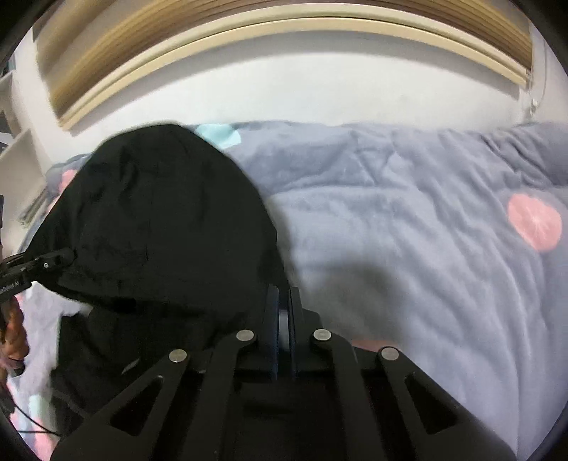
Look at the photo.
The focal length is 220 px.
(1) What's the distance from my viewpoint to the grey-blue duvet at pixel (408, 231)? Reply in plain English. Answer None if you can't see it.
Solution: 10.0 in, roughly.
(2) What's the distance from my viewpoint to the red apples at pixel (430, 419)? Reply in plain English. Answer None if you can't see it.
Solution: None
